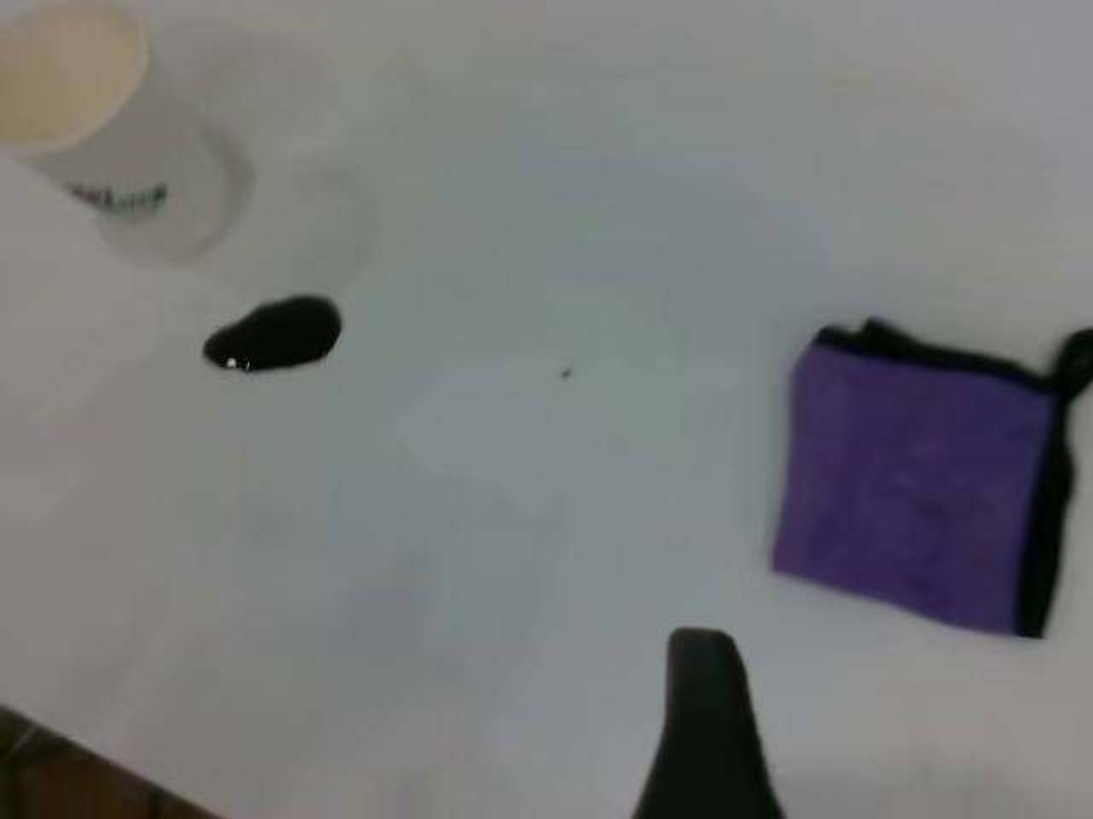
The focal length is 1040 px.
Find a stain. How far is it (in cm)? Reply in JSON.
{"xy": [272, 335], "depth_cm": 53.0}
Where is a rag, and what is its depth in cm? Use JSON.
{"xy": [916, 502], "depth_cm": 44.2}
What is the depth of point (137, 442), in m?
0.521
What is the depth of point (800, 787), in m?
0.417
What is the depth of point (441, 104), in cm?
56.3
